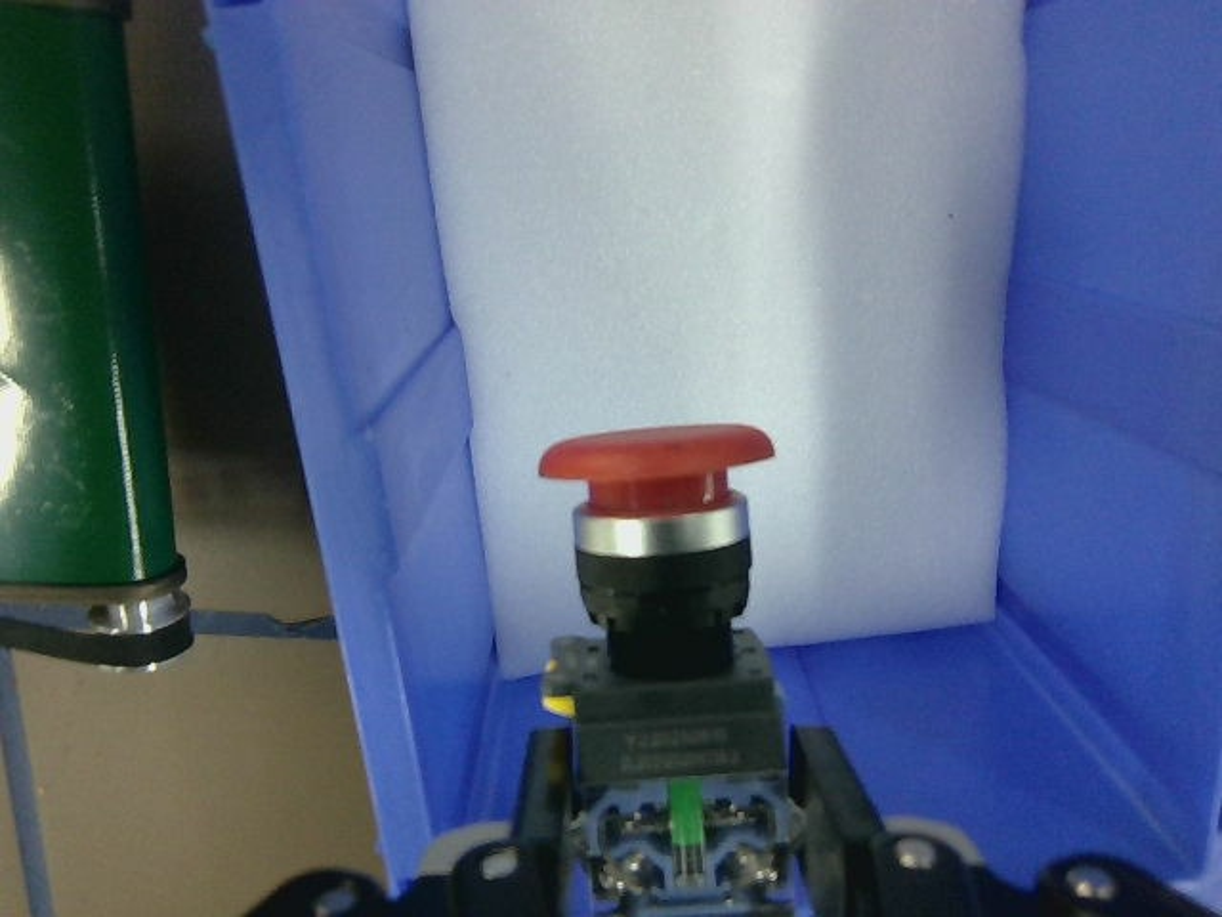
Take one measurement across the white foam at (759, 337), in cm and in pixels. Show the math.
Real span ≈ 16.7 cm
Edges: (464, 337), (999, 337)
Span in the image = 999 − 464 = 535 px
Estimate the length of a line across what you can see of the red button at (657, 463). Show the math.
Real span ≈ 1.4 cm
Edges: (655, 429), (661, 513)
Span in the image = √((661 − 655)² + (513 − 429)²) = 84 px
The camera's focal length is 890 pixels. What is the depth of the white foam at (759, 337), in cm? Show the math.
Depth = focal length × real span ÷ span in the image = 890 × 16.7 ÷ 535 = 27.8 cm
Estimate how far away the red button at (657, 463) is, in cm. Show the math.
Depth = focal length × real span ÷ span in the image = 890 × 1.4 ÷ 84 = 14.8 cm
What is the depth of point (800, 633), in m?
0.307
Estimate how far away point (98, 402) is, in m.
0.238
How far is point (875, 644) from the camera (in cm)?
30.6
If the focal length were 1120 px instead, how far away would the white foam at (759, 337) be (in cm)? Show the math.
Depth = focal length × real span ÷ span in the image = 1120 × 16.7 ÷ 535 = 35.0 cm
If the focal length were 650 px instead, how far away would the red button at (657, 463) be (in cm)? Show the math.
Depth = focal length × real span ÷ span in the image = 650 × 1.4 ÷ 84 = 10.8 cm
